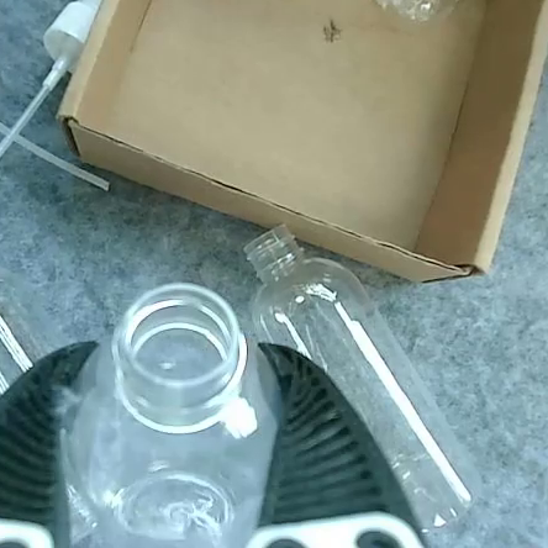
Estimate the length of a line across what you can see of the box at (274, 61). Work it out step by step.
True size ≈ 15.5 cm
Edge pixels: (98, 15), (527, 128)
Size in the image = √((527 - 98)² + (128 - 15)²) = 444 px
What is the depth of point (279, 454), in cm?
9.3
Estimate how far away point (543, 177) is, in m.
0.240
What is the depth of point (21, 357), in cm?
21.1
